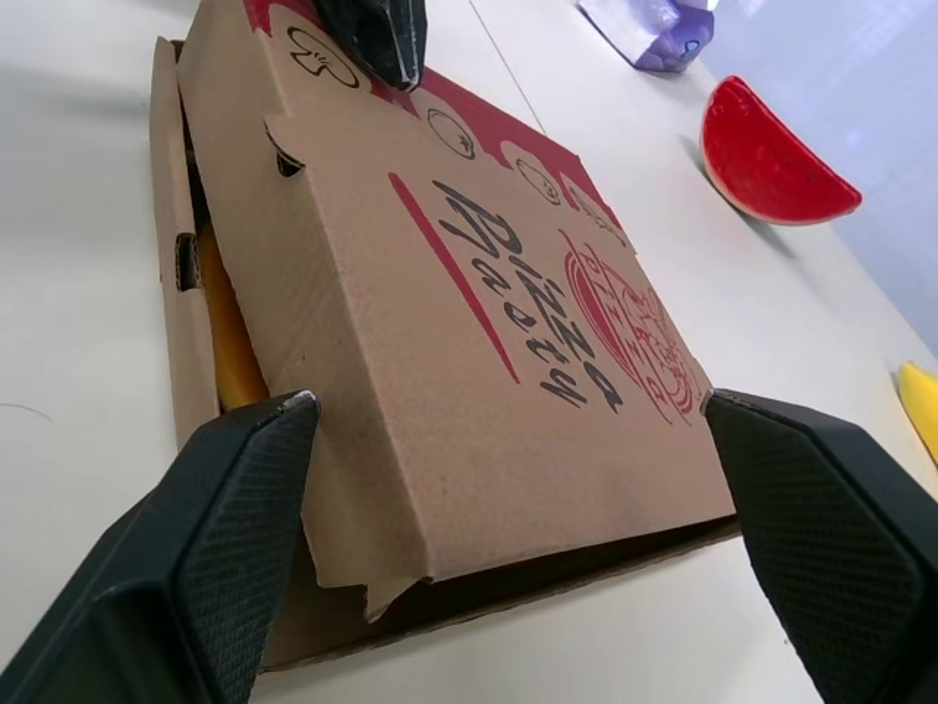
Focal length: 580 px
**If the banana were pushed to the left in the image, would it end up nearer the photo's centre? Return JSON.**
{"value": "yes"}

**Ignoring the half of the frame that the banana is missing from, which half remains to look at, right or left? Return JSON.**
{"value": "right"}

